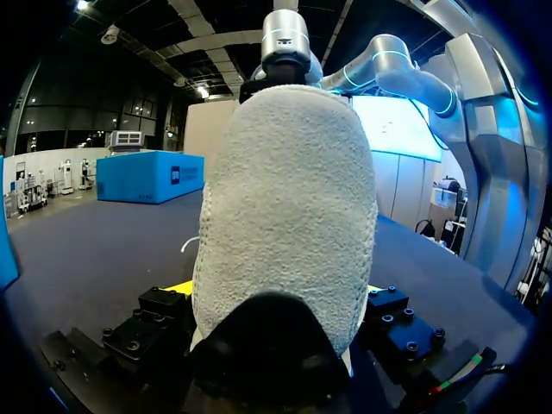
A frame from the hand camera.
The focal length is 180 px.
the point at (378,72) range from camera (centimeters):
32
depth order the point at (187,263) vs the point at (406,217) - farther:
point at (406,217)
depth of the point at (203,65) (centimeters):
382
Euclidean the point at (382,109)–the point at (187,263) (centimeters):
216
depth of the point at (220,115) (centimeters):
234
the point at (184,314) depth (from camera) (centimeters):
6
the point at (382,109) camera depth (centimeters):
149
